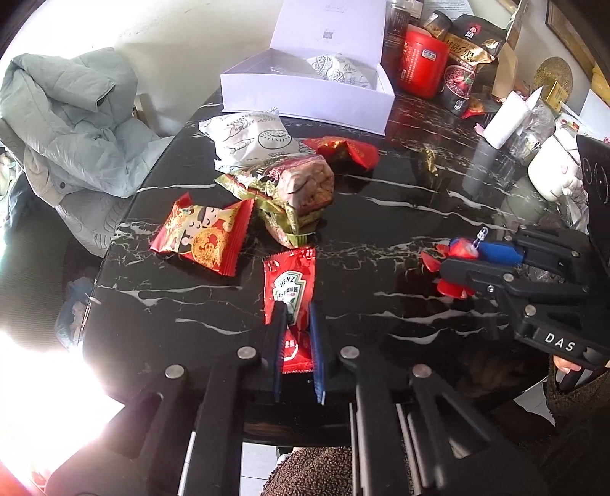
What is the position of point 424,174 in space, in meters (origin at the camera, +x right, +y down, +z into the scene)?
(0.145, -0.080, 0.232)

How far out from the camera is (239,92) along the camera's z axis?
254 mm

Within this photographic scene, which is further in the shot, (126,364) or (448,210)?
(448,210)

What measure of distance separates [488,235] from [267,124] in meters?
0.254

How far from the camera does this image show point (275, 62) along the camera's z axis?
37.6 centimetres

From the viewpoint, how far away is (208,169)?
213 mm

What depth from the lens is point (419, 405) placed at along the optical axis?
0.166 feet

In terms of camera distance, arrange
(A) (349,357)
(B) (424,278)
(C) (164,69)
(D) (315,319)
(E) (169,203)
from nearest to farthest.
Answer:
(A) (349,357)
(D) (315,319)
(B) (424,278)
(E) (169,203)
(C) (164,69)

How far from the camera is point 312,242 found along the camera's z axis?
0.173 m

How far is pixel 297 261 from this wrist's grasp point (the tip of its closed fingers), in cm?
2.7

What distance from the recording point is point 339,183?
209 mm

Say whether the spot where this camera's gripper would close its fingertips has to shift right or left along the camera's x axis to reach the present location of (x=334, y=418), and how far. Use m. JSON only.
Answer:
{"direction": "right", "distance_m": 0.022}

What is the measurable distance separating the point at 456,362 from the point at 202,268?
0.199 m

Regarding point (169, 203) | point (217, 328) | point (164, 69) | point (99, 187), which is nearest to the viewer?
point (217, 328)

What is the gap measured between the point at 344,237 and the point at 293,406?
0.125 meters

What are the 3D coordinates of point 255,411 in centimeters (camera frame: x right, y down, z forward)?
(-2.5, 9.7, 11.0)

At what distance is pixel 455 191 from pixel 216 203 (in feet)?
0.838

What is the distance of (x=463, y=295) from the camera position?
0.453 ft

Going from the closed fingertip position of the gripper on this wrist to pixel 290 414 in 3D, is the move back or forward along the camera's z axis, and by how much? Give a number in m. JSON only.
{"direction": "back", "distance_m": 0.021}

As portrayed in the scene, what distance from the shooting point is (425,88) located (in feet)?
1.225

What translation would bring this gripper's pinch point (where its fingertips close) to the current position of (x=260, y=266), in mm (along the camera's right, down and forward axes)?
(-26, -20, 29)

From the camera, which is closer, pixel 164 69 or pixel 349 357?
pixel 349 357

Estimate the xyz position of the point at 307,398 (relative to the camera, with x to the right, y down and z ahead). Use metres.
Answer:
(0.006, 0.090, 0.116)

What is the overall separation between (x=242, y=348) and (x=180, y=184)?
18.0 centimetres

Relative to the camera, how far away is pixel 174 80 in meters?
0.568

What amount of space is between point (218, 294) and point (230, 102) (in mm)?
260

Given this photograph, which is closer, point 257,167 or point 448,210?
point 257,167
